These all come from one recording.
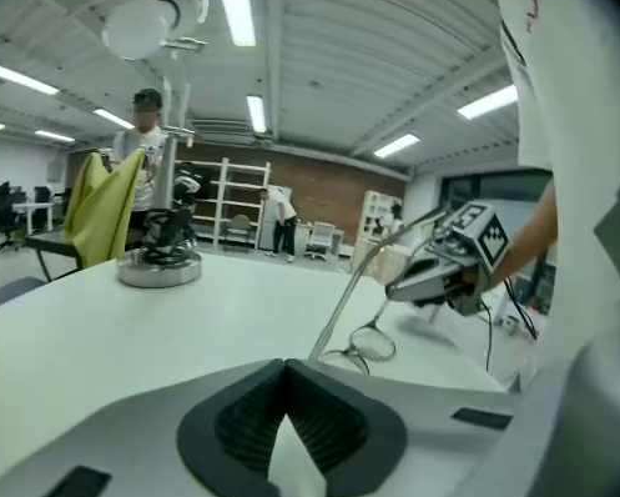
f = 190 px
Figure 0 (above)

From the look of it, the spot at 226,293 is 26cm from the camera.
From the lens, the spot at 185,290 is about 24cm away.
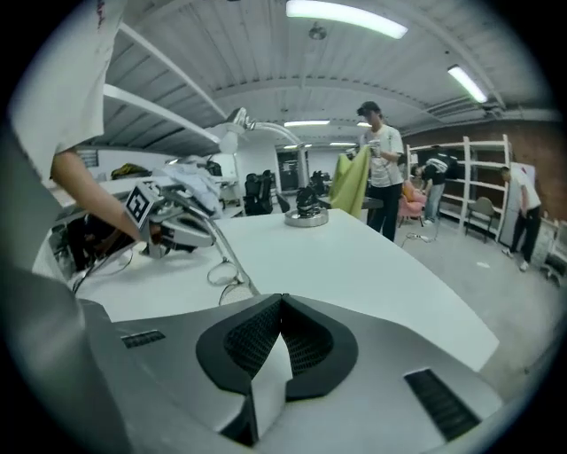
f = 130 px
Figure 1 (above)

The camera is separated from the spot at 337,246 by 27cm.
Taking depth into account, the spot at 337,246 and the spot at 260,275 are 17cm apart.
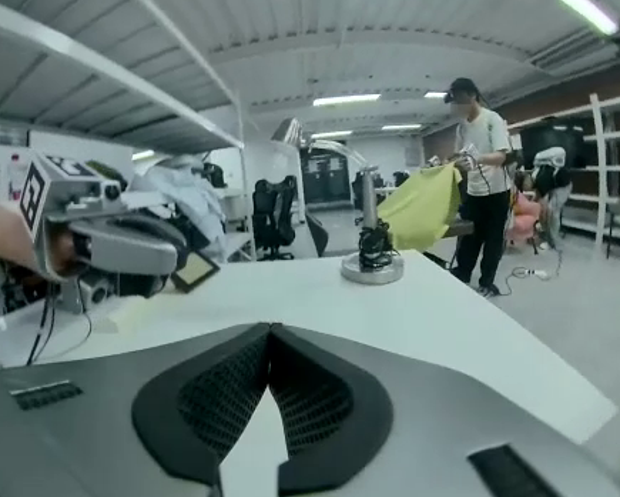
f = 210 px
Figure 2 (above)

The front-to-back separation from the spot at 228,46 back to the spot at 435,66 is 88cm.
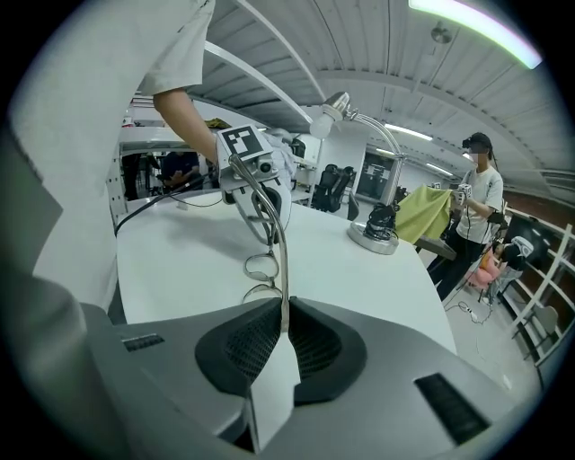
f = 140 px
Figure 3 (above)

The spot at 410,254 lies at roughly 31cm from the camera.
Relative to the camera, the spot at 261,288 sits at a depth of 17cm.
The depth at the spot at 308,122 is 115cm.
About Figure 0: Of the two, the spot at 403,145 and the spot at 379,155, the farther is the spot at 379,155.
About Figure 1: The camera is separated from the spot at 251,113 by 279cm.
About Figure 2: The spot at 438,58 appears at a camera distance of 243cm.
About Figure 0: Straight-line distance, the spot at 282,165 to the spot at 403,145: 279cm.
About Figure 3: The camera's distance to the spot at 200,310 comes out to 13cm.
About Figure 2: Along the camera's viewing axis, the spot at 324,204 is 516cm out.
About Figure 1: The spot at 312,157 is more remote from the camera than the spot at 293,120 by 90cm.
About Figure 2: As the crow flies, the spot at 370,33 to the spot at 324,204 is 366cm.
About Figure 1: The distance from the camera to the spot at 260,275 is 21cm.
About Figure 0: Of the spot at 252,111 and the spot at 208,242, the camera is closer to the spot at 252,111.
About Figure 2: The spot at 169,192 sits 69cm from the camera.
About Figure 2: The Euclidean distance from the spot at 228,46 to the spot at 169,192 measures 254cm.
